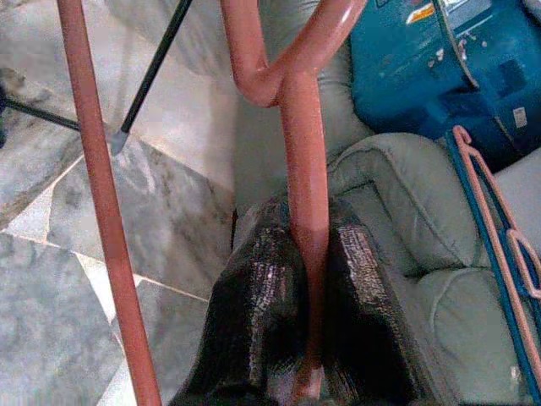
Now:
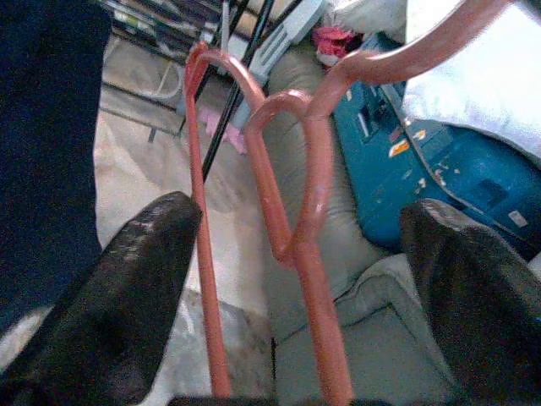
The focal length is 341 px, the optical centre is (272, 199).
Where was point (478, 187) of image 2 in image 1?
[498, 69]
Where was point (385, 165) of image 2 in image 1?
[398, 32]
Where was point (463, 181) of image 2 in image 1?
[487, 57]
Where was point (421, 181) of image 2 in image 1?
[439, 52]
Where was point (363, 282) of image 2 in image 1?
[347, 156]
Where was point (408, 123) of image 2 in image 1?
out of view
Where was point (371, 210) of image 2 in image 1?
[370, 83]
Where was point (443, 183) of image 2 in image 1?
[464, 57]
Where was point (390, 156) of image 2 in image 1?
[409, 22]
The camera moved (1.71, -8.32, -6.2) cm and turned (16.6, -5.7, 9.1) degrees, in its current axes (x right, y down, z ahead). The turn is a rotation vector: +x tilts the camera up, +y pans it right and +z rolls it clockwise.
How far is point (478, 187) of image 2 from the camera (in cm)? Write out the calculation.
Same point in image 1: (498, 69)
Lens distortion: small
Corrected for the turn = (498, 69) rotated by (-16.6, 5.7, -9.1) degrees = (513, 133)
Shift in y = 133 - 187 = -54 px
Pixels from centre = 133 - 199 = -66 px
Depth = (focal length · move down - pixels from centre · move ahead) / shift = (341 · (-8.32) - (-66) · (-6.2)) / (-54) = (-2837.12 - 409.2) / (-54) = -3246.32 / (-54) = 60.1 cm
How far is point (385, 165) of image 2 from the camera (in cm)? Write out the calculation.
Same point in image 1: (398, 32)
Lens distortion: small
Corrected for the turn = (398, 32) rotated by (-16.6, 5.7, -9.1) degrees = (404, 119)
Shift in y = 119 - 165 = -46 px
Pixels from centre = 119 - 199 = -80 px
Depth = (focal length · move down - pixels from centre · move ahead) / shift = (341 · (-8.32) - (-80) · (-6.2)) / (-46) = (-2837.12 - 496) / (-46) = -3333.12 / (-46) = 72.5 cm
